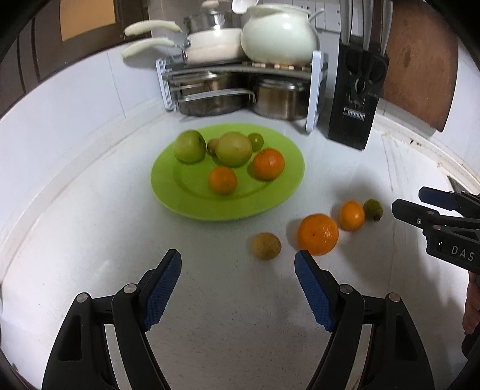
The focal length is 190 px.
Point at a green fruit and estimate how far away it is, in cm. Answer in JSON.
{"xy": [189, 146], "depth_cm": 24.7}
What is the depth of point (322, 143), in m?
0.311
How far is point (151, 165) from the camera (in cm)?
29.2
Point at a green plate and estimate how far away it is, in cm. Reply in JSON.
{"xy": [180, 186], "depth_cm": 23.7}
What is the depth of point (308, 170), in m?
0.258
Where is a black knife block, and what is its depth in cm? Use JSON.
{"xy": [360, 69], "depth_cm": 18.3}
